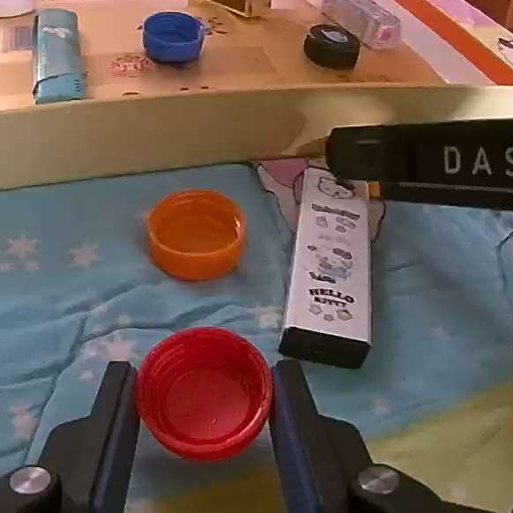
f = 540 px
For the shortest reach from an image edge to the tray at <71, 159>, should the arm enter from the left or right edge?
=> left
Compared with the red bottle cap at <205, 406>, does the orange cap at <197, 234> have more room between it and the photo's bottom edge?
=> yes
